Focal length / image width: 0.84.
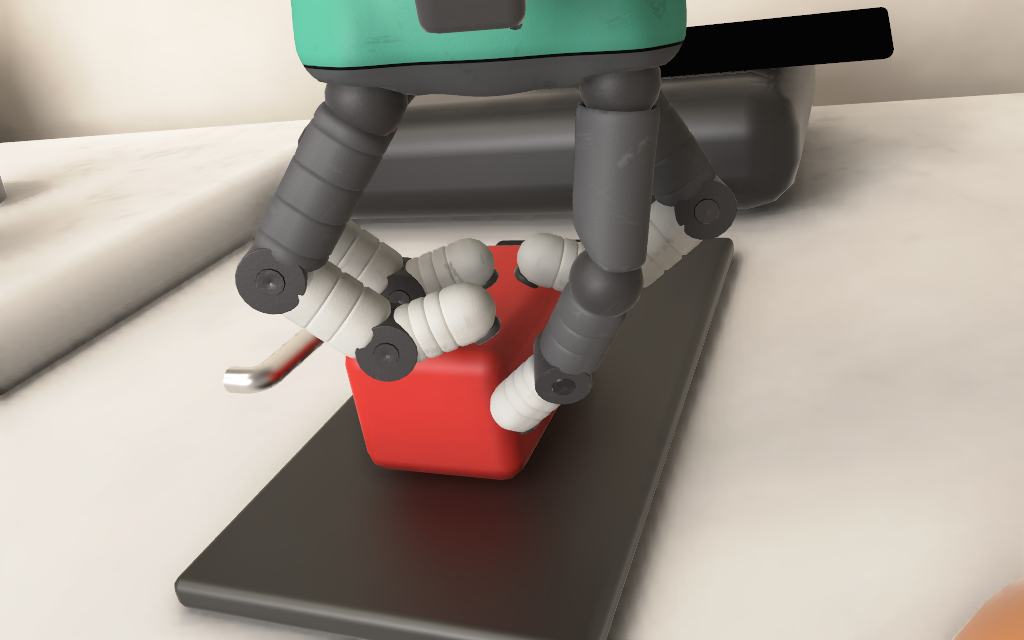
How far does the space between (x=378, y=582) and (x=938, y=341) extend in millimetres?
252

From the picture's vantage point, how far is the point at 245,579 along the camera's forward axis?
26.9cm

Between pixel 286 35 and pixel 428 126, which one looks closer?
pixel 428 126

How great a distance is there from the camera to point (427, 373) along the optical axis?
277mm

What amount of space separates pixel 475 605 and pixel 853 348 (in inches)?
8.25

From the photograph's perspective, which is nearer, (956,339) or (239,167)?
(956,339)

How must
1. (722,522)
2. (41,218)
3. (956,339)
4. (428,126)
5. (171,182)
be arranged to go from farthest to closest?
(171,182) → (41,218) → (428,126) → (956,339) → (722,522)

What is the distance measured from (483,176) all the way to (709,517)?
333 millimetres

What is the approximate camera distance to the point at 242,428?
1.250ft

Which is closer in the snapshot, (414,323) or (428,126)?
(414,323)

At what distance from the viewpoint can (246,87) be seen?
1068mm

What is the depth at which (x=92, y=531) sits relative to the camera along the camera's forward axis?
32.6 centimetres

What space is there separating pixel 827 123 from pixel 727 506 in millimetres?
497

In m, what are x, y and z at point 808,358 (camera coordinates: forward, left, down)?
(0.364, -0.125, 0.016)

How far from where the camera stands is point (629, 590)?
0.257 metres

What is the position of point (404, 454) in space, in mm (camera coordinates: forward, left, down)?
(296, 37, 46)

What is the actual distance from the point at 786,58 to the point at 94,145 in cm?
68.5

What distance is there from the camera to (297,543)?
0.282 metres

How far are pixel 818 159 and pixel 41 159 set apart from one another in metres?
0.716

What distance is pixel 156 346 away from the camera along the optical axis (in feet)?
1.572

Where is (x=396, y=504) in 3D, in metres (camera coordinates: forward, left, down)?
(0.293, 0.039, 0.063)

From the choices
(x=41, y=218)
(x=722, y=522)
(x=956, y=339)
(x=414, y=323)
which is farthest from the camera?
(x=41, y=218)

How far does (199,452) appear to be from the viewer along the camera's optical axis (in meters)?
0.368
